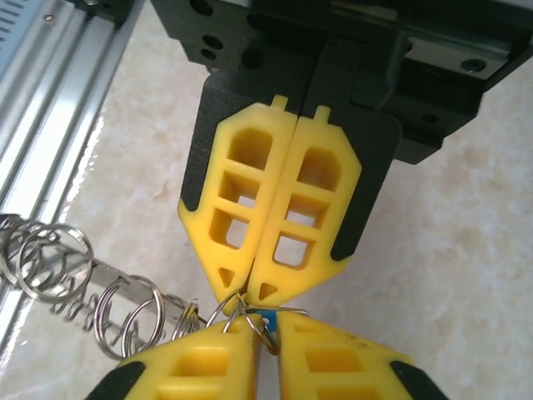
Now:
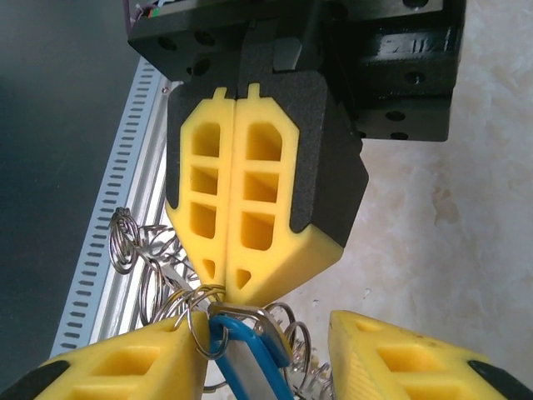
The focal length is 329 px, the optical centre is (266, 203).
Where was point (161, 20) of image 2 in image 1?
moved
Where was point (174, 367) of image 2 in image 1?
on the gripper
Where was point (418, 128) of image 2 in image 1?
moved
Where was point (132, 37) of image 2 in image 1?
moved
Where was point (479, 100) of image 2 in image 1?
hidden
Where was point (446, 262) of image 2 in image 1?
hidden
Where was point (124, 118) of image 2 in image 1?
out of view
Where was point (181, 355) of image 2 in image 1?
on the gripper
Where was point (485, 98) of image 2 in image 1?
hidden
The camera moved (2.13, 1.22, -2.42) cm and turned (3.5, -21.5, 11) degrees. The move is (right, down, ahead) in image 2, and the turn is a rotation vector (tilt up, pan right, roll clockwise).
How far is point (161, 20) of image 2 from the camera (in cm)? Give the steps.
In image 1: it moved, so can't triangulate
Depth by eye ≈ 10.6 cm
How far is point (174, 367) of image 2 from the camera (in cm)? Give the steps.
In image 1: it moves with the camera, so can't triangulate
Depth by eye ≈ 6.7 cm
